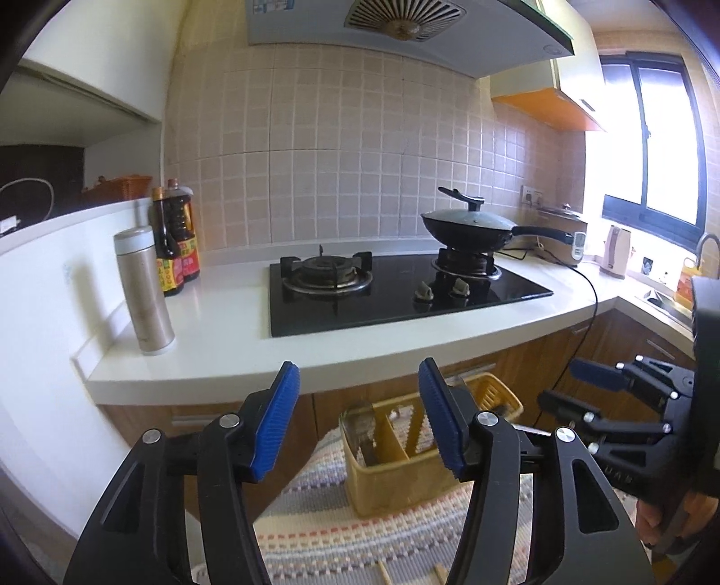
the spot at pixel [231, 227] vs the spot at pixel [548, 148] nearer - The spot at pixel [231, 227].
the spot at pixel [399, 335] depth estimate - 45.0 centimetres.
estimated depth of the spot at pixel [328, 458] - 34.3 centimetres.
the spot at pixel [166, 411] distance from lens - 33.1 centimetres.
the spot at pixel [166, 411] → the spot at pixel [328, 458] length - 26.5 centimetres.
